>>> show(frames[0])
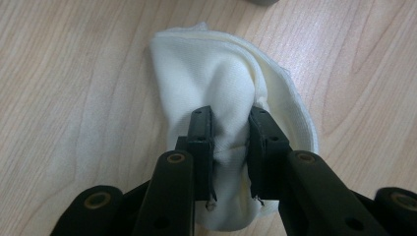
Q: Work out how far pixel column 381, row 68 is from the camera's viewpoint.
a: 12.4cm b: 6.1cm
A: a: 12.4cm
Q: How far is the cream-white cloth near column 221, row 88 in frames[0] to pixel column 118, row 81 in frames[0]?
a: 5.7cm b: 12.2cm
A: a: 5.7cm
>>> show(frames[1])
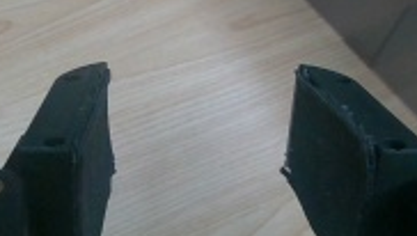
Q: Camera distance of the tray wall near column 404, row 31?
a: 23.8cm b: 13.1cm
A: a: 23.8cm
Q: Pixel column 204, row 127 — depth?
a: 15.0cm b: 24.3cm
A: b: 24.3cm
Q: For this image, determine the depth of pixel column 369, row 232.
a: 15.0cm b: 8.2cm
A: b: 8.2cm
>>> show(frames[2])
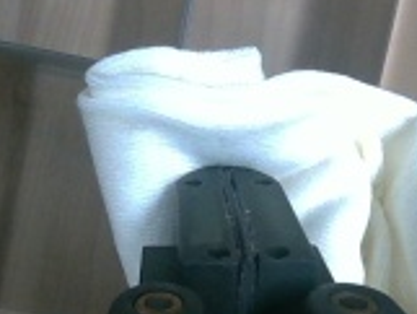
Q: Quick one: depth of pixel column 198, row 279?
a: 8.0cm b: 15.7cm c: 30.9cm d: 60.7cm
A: a: 8.0cm
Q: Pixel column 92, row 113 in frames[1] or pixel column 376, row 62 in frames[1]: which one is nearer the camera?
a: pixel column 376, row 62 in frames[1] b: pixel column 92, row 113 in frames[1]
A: b: pixel column 92, row 113 in frames[1]
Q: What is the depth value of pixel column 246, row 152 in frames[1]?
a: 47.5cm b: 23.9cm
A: b: 23.9cm
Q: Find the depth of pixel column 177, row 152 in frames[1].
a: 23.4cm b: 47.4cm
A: a: 23.4cm
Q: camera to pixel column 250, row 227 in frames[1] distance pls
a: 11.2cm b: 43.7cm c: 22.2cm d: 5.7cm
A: c: 22.2cm
